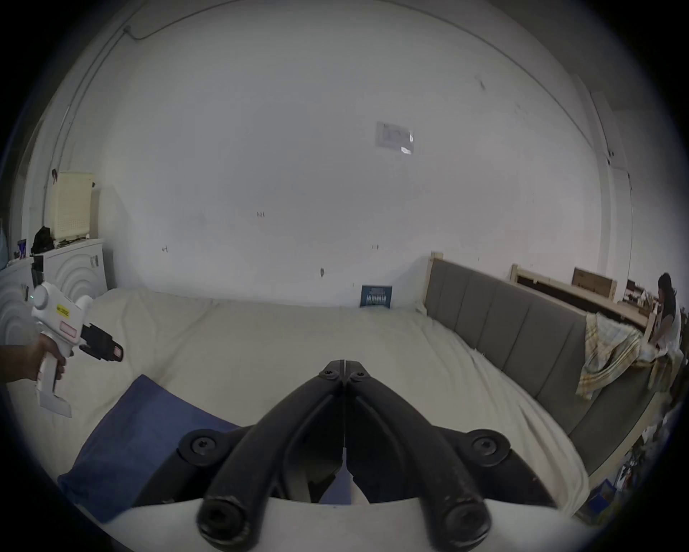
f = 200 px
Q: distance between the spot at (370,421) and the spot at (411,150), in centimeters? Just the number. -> 124
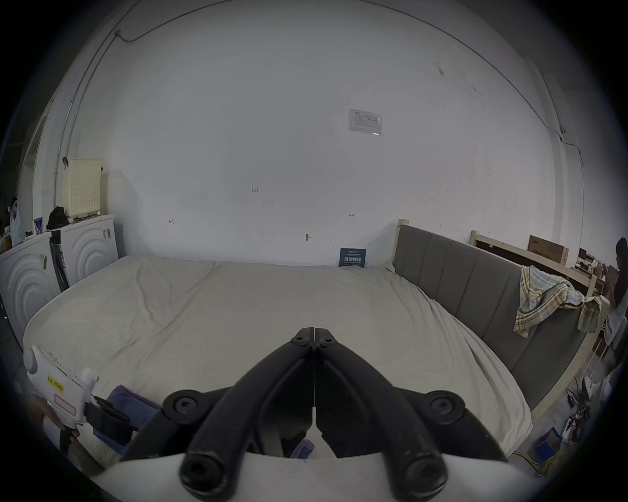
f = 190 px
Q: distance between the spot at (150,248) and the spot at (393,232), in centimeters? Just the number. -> 184
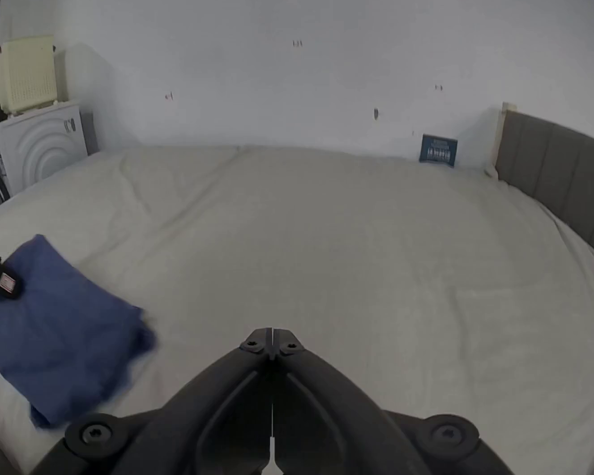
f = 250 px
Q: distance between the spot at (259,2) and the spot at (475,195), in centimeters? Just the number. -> 111
